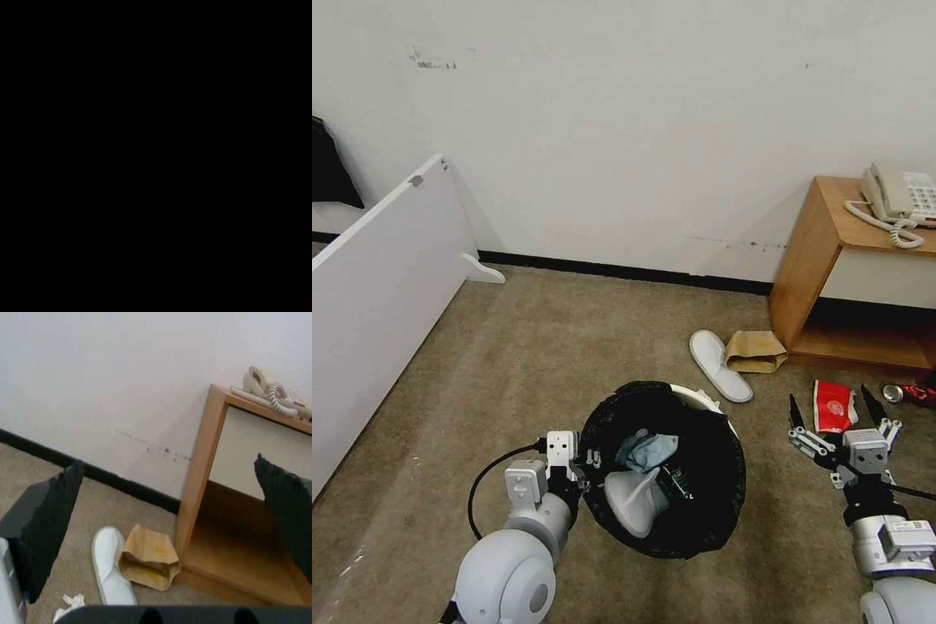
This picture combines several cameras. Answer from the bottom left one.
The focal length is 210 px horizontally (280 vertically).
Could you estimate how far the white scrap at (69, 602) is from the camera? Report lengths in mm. 501 millimetres.
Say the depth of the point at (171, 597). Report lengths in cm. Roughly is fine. 60 centimetres.
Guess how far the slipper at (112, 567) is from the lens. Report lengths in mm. 586 millimetres.
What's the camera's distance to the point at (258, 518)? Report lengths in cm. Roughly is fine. 85 centimetres.
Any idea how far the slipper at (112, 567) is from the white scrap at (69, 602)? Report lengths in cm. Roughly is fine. 13 centimetres.
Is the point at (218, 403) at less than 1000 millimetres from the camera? Yes.
